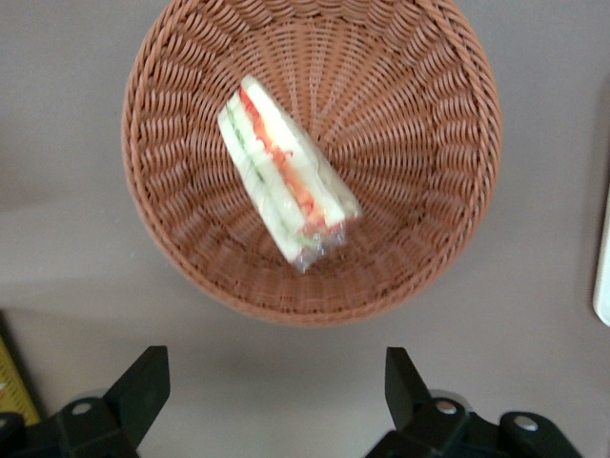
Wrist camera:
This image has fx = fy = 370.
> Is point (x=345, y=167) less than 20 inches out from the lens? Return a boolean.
true
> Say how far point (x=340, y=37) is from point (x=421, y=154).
~4.6 inches
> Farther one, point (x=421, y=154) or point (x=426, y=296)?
point (x=426, y=296)
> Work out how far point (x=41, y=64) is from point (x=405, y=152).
~12.7 inches
